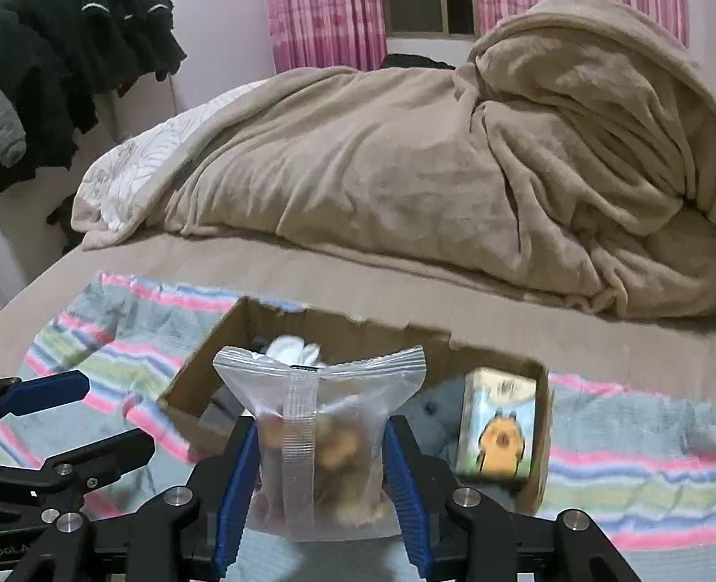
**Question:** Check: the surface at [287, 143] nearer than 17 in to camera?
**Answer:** no

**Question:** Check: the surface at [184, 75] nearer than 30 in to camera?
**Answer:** no

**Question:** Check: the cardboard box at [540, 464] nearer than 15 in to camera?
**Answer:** yes

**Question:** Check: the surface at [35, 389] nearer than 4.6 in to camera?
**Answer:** no

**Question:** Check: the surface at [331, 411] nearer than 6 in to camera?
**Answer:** yes

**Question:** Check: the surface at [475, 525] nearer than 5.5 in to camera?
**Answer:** yes

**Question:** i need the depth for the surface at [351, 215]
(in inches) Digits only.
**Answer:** 19.3

